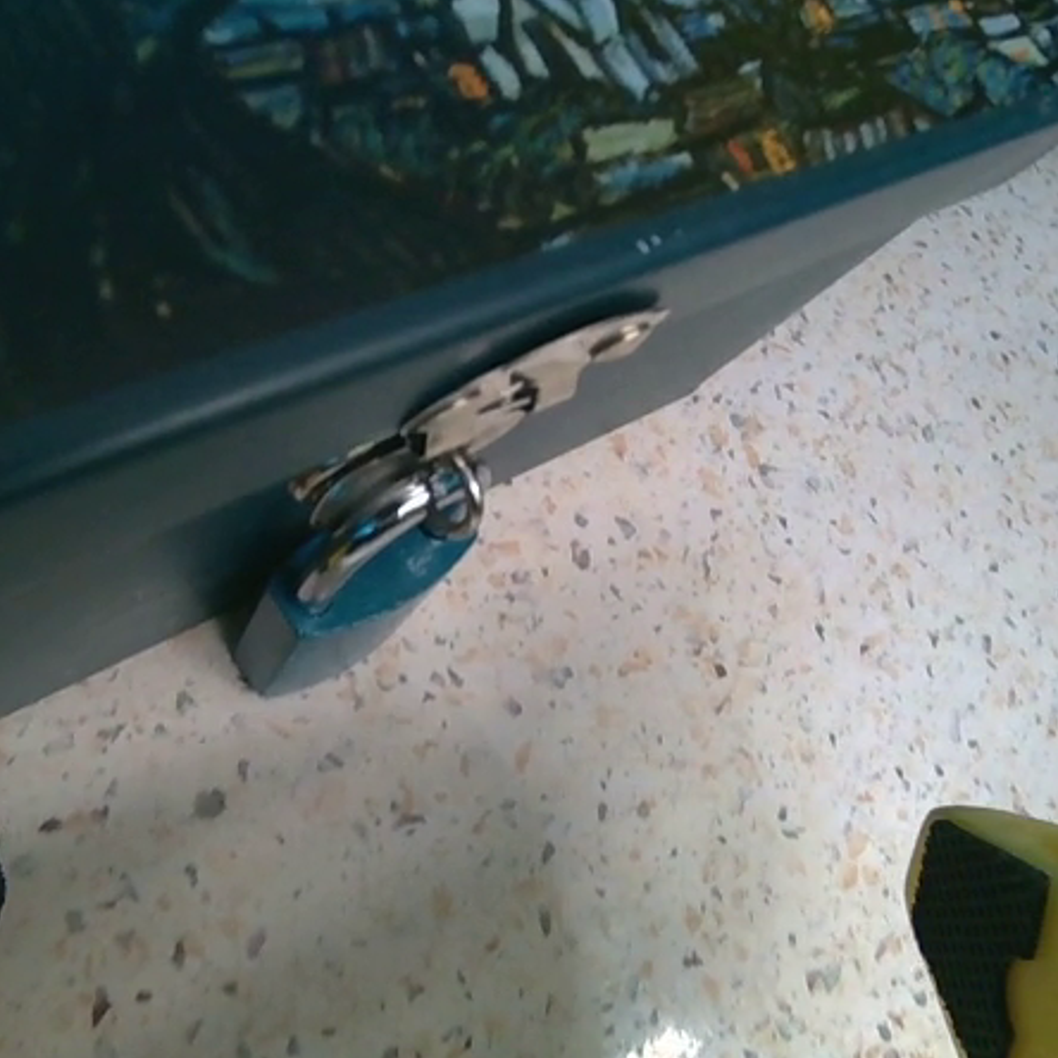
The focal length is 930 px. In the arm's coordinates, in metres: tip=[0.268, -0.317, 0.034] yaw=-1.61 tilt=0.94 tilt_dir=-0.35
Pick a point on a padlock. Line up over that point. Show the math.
Padlock: at (365, 589)
Going straight down, the gripper lands at: (376, 862)
Offset right in the picture ~ -0.011 m
Offset up in the picture ~ 0.025 m
Picture right, in the arm's axes = (cos(yaw), sin(yaw)) = (cos(-1.61), sin(-1.61)) = (-0.039, -0.999)
Picture up, in the arm's axes = (-sin(yaw), cos(yaw)) = (0.999, -0.039)
Move = offset right * picture right + offset up * picture up = -0.011 * (-0.039, -0.999) + 0.025 * (0.999, -0.039) = (0.025, 0.010) m
Goal = tip + move = (0.268, -0.317) + (0.025, 0.010) = (0.293, -0.307) m
Length of the move = sqrt(0.025**2 + 0.010**2) = 0.027 m
Lined up to begin with (within 0.02 m)? 0.027 >= 0.02, so no
